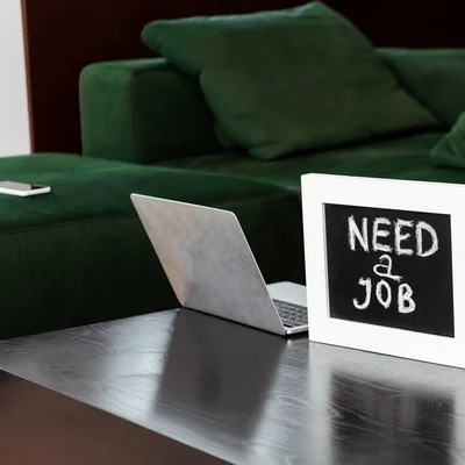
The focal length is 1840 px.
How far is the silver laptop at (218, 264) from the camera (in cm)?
263.4
